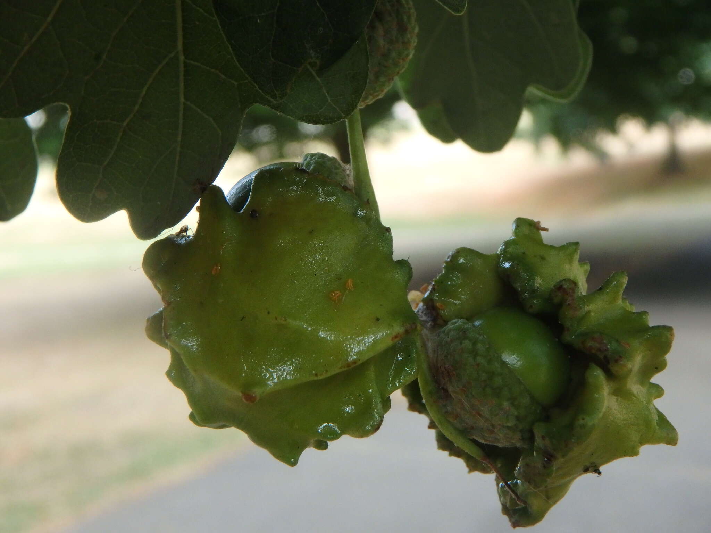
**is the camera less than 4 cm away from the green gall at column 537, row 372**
Nope.

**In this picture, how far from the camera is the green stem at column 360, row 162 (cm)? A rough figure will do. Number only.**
10

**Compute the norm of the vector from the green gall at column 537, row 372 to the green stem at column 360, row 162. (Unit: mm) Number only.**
24

